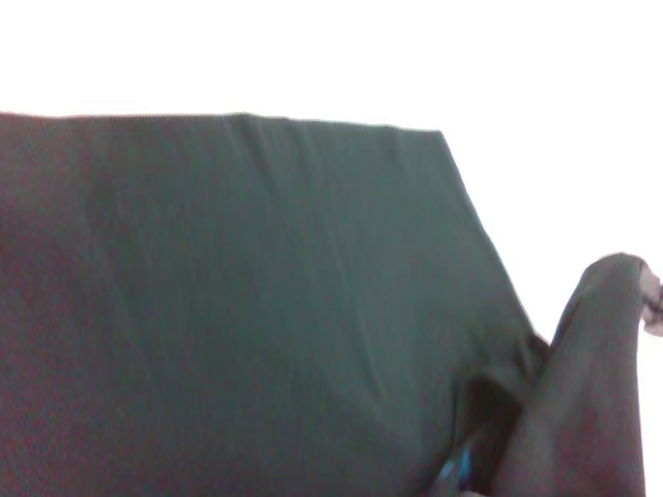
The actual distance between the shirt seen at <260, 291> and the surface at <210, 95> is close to 10.5 centimetres.
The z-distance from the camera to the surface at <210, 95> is 31.6 centimetres.
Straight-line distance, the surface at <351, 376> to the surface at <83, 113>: 16.8 centimetres.
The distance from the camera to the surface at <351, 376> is 30.7 centimetres.
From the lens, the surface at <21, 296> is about 19.6 centimetres away.
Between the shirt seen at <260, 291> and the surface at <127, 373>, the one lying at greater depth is the shirt seen at <260, 291>.
